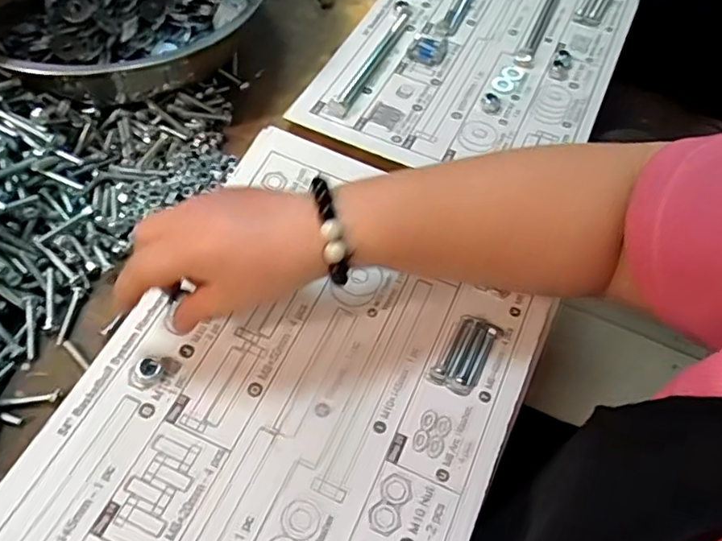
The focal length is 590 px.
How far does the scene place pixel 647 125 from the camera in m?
1.03

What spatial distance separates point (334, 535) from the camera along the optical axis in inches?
12.31

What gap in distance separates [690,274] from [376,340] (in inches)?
7.17

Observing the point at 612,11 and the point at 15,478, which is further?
the point at 612,11

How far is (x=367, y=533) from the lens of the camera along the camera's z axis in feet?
1.03

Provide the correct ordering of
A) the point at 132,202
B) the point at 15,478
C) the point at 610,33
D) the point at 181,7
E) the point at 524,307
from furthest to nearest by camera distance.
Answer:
1. the point at 610,33
2. the point at 181,7
3. the point at 132,202
4. the point at 524,307
5. the point at 15,478

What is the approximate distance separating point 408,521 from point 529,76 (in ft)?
1.38

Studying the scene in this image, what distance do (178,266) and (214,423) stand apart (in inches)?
4.01

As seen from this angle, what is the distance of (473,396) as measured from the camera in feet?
1.17

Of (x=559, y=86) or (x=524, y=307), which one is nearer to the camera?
(x=524, y=307)

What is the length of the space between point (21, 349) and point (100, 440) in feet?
0.34

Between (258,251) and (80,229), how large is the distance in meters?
0.20

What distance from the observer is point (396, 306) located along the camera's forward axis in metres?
0.39

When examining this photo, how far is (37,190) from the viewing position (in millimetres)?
426

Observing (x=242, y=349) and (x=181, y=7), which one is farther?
(x=181, y=7)

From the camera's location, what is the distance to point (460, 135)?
50.1 cm

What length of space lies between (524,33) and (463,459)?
0.43 meters

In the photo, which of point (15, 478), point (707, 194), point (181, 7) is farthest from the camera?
point (181, 7)

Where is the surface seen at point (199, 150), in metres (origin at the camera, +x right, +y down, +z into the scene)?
(-0.131, -0.098, 0.483)

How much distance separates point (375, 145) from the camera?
0.49 metres

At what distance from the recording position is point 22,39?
487 mm

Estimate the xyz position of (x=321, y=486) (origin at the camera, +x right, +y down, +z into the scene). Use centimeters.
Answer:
(-2.2, 12.1, 32.6)

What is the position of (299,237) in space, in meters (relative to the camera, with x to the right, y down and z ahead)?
(-0.030, -0.016, 0.293)
